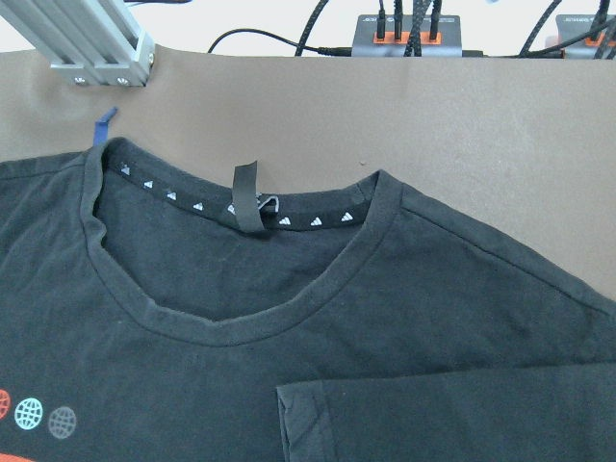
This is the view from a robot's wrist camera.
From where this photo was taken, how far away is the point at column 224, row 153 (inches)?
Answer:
The camera is 11.8 in from the point at column 224, row 153.
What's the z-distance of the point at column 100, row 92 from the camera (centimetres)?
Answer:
32.0 cm.
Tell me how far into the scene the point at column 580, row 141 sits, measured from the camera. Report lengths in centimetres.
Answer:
27.1 cm, roughly.
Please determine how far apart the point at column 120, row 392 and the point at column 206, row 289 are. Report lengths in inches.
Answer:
Just about 3.0 in.
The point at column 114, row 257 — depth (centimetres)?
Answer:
Approximately 28.5 cm.
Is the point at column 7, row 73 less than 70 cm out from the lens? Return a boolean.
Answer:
True
